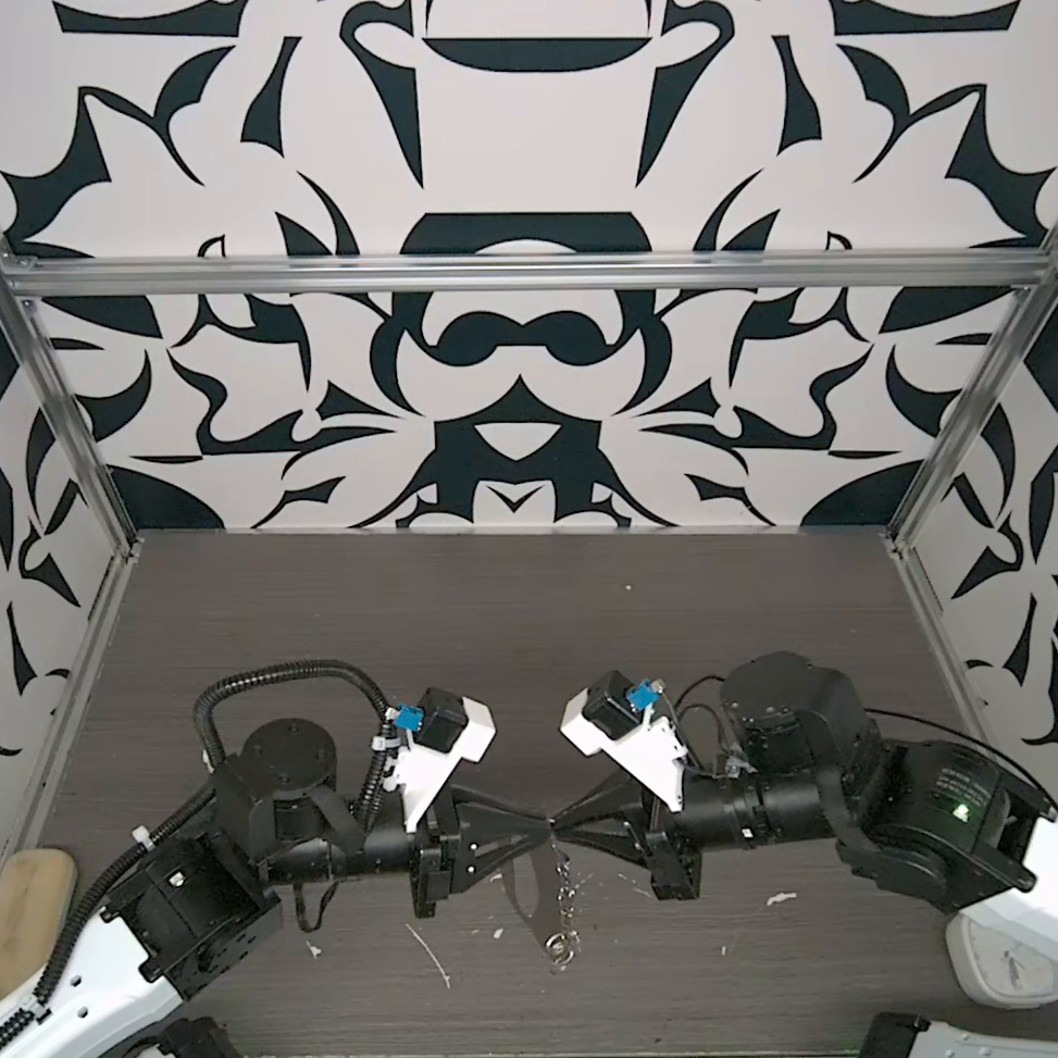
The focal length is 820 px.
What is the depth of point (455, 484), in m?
1.215
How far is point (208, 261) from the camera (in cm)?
95.3
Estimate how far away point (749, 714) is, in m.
0.464
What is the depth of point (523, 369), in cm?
107.2
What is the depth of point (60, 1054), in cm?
44.4
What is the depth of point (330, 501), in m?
1.236
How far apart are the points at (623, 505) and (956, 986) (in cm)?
73.5
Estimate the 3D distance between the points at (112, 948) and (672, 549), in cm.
97.3
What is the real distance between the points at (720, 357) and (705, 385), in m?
0.043
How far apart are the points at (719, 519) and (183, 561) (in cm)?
81.0
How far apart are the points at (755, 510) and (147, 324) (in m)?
0.887
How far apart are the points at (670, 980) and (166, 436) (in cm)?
93.6
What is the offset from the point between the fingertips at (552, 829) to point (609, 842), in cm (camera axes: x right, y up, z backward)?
3.8, -0.4, 1.9
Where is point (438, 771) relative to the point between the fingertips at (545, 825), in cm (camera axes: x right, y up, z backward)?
-7.4, 5.2, 6.4
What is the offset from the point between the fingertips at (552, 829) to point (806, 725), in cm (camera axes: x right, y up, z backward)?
12.8, 9.4, 14.2
